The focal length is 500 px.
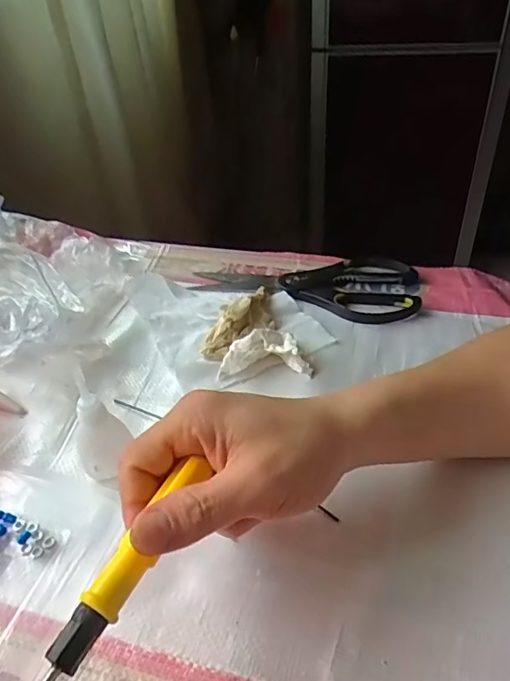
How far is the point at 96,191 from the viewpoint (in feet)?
3.922

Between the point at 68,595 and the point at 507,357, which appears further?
the point at 507,357

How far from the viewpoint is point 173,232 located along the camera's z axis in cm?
133.4

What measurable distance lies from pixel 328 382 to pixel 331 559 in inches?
5.70

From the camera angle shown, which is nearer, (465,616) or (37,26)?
(465,616)

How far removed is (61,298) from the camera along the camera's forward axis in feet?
1.490

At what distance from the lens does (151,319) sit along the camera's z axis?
1.502 feet

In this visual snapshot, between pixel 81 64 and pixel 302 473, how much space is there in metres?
1.036

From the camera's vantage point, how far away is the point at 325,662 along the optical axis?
23.9 centimetres

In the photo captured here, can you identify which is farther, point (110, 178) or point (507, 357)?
point (110, 178)

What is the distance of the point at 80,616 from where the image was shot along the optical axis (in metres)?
0.196

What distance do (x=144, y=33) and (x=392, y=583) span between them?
128.7 centimetres

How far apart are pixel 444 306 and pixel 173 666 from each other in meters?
0.367

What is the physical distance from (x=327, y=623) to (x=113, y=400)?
0.225m

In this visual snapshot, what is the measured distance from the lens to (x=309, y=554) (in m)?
0.284

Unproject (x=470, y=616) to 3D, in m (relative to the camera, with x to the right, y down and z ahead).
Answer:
(0.110, 0.141, 0.253)

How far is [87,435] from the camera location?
11.96 inches

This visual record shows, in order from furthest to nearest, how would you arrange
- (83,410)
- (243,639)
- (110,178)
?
(110,178) > (83,410) > (243,639)

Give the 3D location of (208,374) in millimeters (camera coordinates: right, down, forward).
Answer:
(-38, 28, 403)

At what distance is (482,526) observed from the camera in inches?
11.22

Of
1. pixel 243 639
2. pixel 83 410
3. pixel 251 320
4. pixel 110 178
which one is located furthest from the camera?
pixel 110 178

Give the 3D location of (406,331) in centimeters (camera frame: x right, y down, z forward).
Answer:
(13.5, -0.8, 44.2)

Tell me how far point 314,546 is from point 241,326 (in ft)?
0.666
